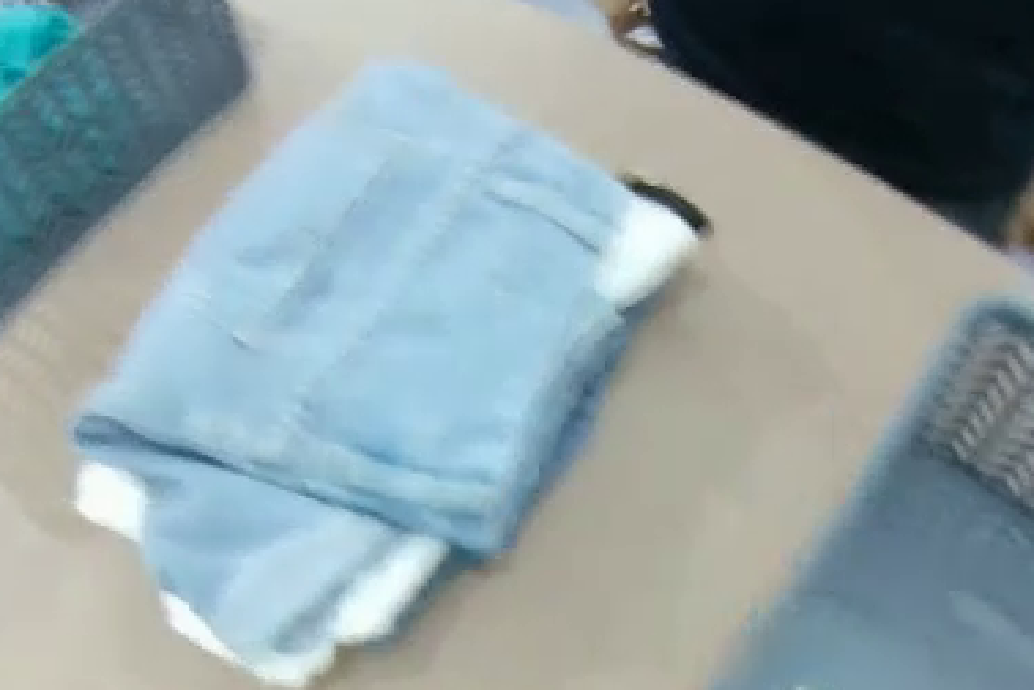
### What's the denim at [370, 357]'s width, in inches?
7.4 in.

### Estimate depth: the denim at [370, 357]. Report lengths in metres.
0.410 m.

